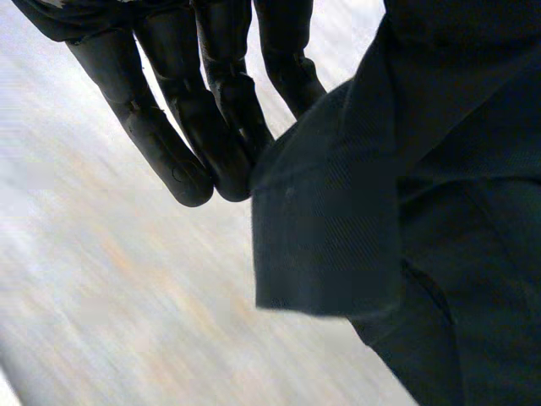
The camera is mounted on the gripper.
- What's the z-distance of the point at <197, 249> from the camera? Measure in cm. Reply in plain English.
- The distance between the lens and the point at <197, 249> is 57.0 centimetres.
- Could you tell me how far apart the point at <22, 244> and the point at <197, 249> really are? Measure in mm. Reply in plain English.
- The 3D distance between the point at <22, 244> and the point at <197, 249> comes to 280 millimetres.
